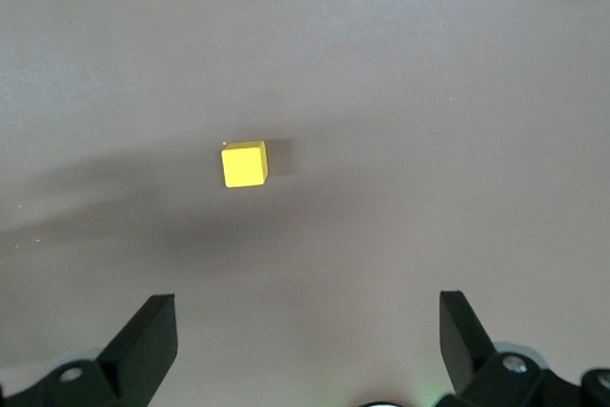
1. What distance along the pointing axis separates the jaws from the block @ (245, 165)?
It's 39.6 centimeters.
2. To get my fingers lined up with the block @ (245, 165), which way and how far do I move sideways?
About 10.1 centimeters left, I think.
